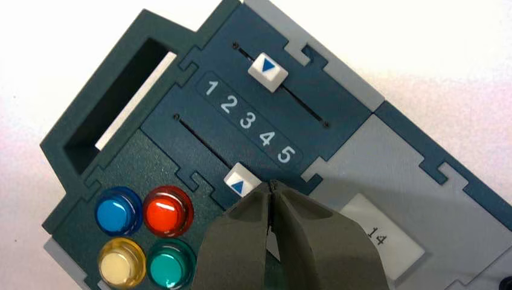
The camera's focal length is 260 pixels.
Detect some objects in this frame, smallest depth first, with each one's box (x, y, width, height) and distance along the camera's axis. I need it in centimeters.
- red button: [144, 185, 49, 52]; 15.3 cm
- green button: [150, 250, 38, 38]; 15.4 cm
- blue button: [95, 187, 47, 49]; 15.7 cm
- yellow button: [98, 237, 48, 52]; 15.8 cm

